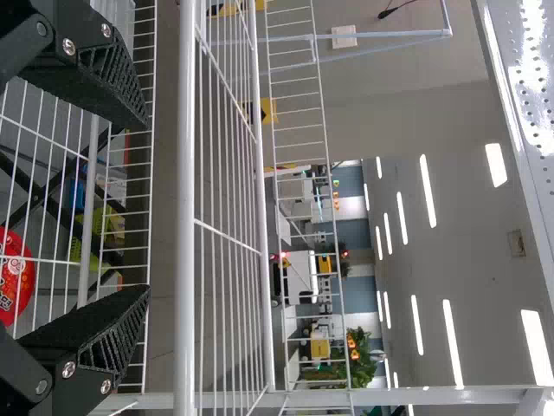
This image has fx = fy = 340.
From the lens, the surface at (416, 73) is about 61.6 inches away.
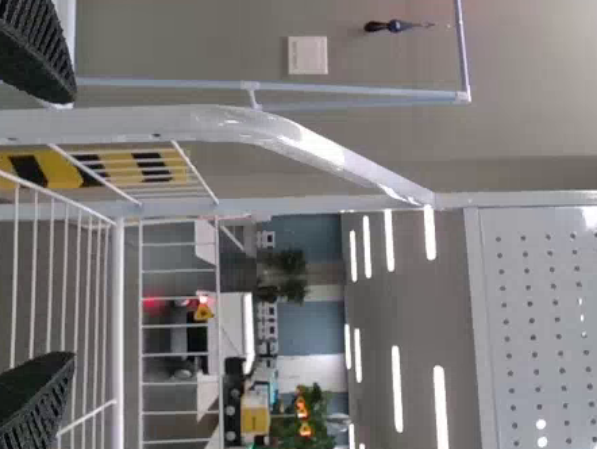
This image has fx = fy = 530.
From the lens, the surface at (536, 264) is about 20.6 inches away.
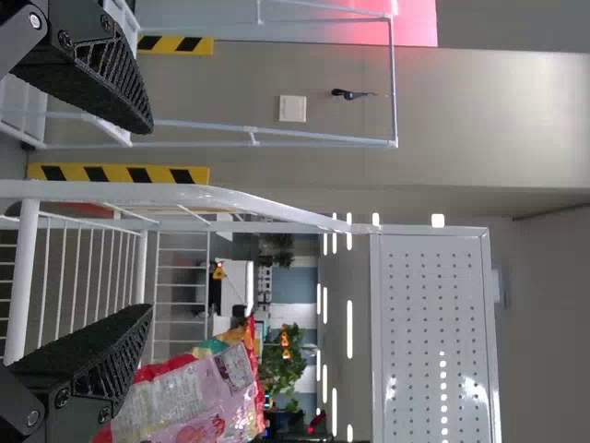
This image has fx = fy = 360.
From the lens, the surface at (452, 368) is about 21.1 inches away.
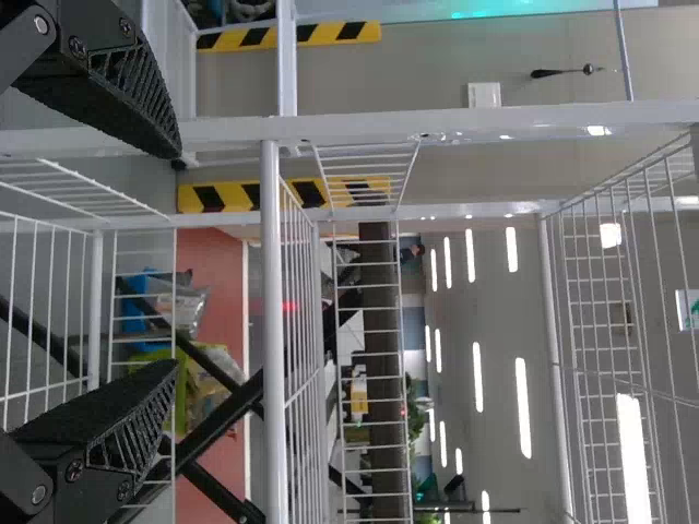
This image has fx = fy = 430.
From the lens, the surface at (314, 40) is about 65.4 inches away.
